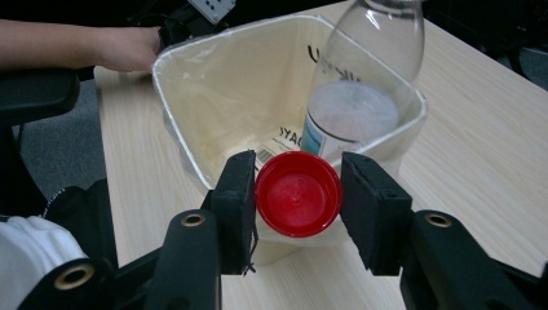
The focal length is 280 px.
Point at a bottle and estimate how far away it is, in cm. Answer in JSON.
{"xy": [371, 51], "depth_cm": 15.1}
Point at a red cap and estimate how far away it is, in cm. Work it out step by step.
Location: (297, 184)
Edges: (298, 151), (298, 237)
Size in pixels = 237 - 151 = 86 px
Real size ≈ 2.9 cm
Depth = focal length · real size / size in pixels = 280 · 2.9 / 86 = 9.4 cm
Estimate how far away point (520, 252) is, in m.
0.266
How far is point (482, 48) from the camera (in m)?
1.523
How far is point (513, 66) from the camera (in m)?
1.491
